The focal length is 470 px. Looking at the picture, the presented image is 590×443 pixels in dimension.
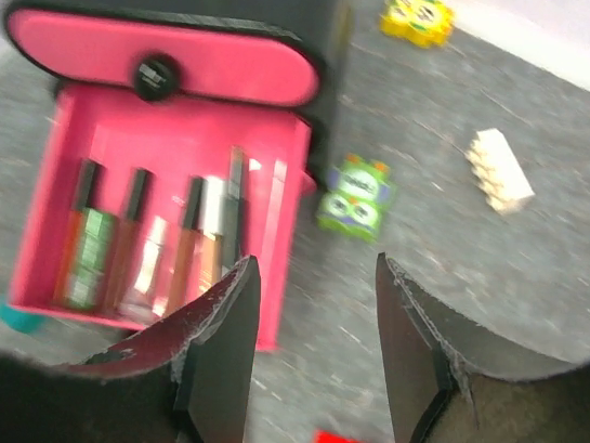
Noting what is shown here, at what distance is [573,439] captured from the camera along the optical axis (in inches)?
1.48

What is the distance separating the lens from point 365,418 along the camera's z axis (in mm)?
332

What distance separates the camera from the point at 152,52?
0.270 meters

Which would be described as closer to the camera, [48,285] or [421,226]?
[48,285]

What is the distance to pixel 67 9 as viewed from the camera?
0.259 m

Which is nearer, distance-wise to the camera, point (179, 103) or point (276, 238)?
point (276, 238)

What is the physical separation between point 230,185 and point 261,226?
3.6 cm

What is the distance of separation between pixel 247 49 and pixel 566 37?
1.185 ft

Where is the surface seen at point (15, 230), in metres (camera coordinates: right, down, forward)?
(-0.234, 0.007, 0.405)

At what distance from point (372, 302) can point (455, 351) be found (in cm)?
29.8

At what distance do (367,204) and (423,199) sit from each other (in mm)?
57

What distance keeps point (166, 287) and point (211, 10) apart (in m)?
0.181

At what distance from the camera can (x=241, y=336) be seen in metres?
0.111

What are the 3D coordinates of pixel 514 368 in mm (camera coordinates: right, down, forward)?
(30, 20, 61)

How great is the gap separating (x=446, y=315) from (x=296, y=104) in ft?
0.720

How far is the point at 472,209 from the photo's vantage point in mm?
399

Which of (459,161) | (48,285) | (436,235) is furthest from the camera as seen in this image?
(459,161)

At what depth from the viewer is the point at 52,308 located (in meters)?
0.314

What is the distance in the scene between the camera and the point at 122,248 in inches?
13.09

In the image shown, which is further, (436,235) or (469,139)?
(469,139)

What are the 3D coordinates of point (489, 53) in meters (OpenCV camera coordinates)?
(0.204, -0.176, 0.474)

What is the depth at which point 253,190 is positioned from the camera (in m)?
0.335

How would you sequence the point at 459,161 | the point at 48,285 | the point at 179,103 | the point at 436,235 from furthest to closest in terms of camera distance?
the point at 459,161
the point at 436,235
the point at 179,103
the point at 48,285
